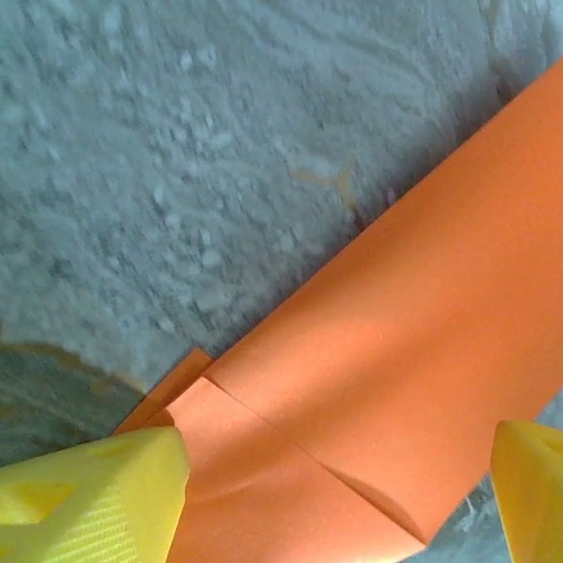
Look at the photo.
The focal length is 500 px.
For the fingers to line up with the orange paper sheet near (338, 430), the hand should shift 2 mm to the right.
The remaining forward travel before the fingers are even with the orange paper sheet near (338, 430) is 15 mm.
